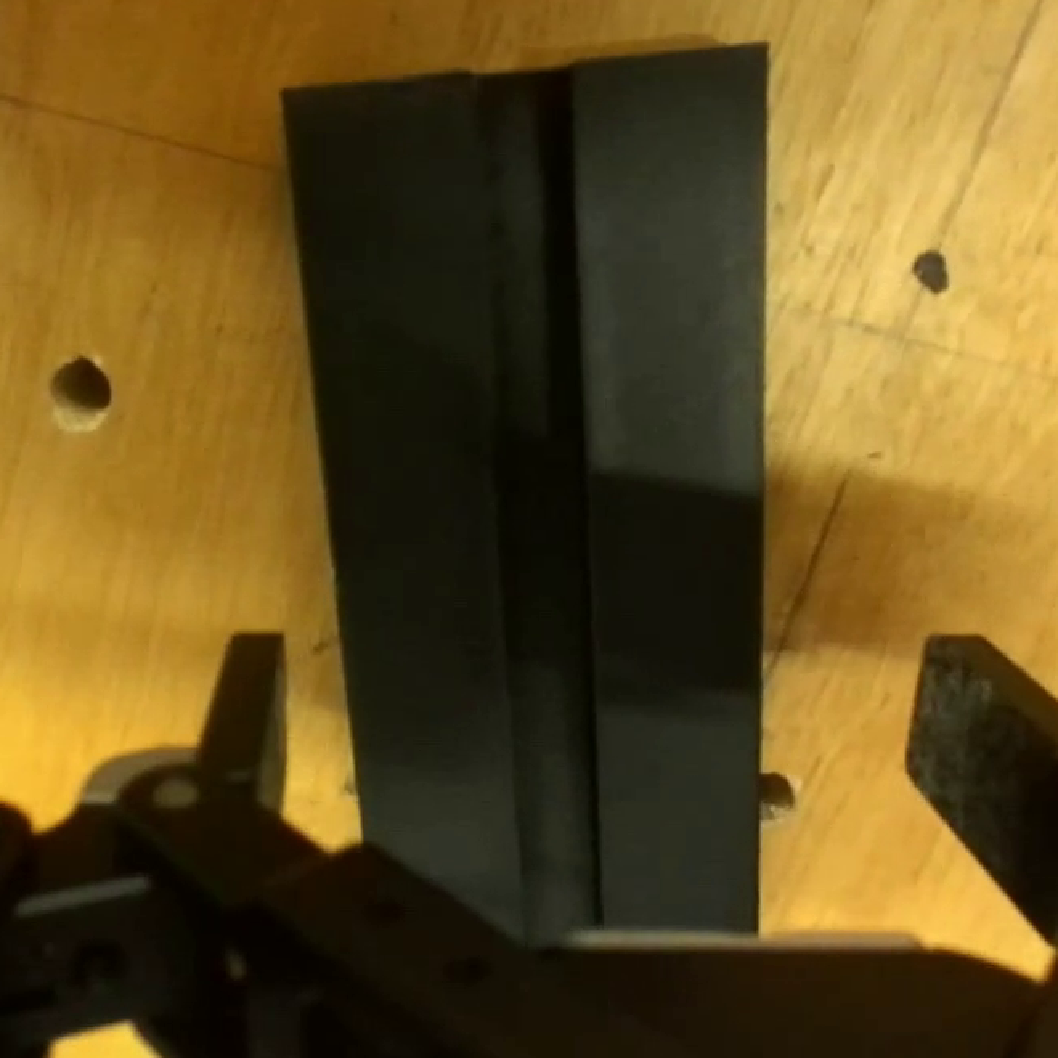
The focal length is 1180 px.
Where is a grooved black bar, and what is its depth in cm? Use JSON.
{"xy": [673, 109], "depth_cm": 15.4}
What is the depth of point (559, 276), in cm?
16.7
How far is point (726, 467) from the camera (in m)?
0.170
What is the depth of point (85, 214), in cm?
17.7
